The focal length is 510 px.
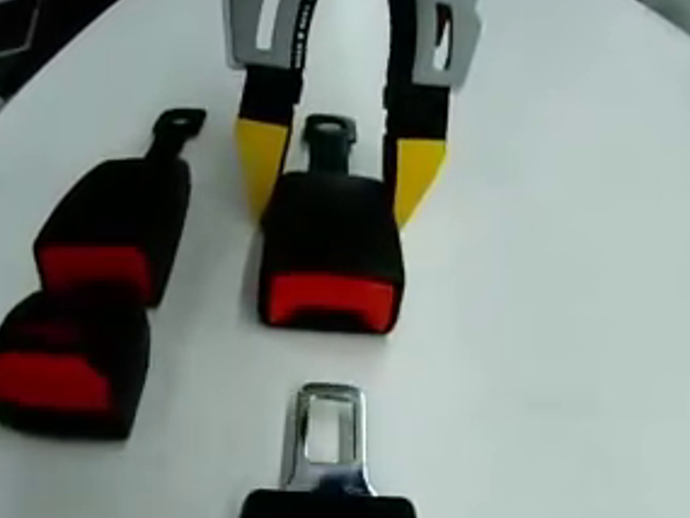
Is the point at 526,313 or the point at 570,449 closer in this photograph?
the point at 570,449

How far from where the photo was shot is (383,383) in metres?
0.18

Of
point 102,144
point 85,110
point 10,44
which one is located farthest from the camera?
point 10,44

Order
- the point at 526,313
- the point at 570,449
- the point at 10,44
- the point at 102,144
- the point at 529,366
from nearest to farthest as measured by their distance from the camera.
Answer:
the point at 570,449, the point at 529,366, the point at 526,313, the point at 102,144, the point at 10,44

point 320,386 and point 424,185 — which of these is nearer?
point 320,386

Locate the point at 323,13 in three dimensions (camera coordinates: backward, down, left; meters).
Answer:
(-0.478, -0.250, 0.017)

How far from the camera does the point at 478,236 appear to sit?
0.25m

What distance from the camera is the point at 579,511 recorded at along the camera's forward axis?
0.15 meters

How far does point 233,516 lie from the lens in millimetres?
139

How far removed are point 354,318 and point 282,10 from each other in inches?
4.87

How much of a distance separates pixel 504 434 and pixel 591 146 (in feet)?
0.88

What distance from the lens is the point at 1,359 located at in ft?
0.43

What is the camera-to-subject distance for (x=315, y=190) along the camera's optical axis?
0.687 ft

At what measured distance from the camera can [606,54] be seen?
0.58 m

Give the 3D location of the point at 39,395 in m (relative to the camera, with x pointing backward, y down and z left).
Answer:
(-0.134, 0.039, 0.094)

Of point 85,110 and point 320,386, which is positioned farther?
point 85,110

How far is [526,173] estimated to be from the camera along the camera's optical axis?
0.30 m

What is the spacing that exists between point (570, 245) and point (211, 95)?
0.777 feet

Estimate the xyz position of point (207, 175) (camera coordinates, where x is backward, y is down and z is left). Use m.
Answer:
(-0.257, -0.045, 0.070)

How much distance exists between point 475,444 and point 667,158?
35.4cm

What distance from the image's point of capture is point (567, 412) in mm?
183

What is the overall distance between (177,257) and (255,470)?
4.00 inches

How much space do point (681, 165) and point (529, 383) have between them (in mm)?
323
